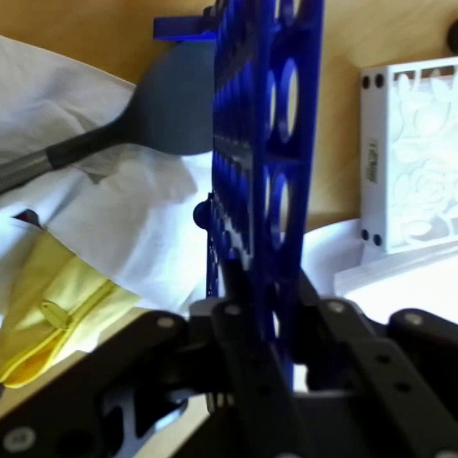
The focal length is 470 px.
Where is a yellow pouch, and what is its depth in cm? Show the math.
Position in the image: (34, 319)
Edge pixels: (4, 387), (91, 266)
Size in pixels = √((91 - 4)² + (387 - 266)²) = 149 px
Real size ≈ 10.8 cm
Depth = focal length × real size / size in pixels = 470 × 10.8 / 149 = 34.1 cm
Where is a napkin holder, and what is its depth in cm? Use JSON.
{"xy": [442, 153], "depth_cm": 40.1}
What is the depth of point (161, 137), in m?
0.359
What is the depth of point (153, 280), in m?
0.360
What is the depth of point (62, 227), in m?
0.357
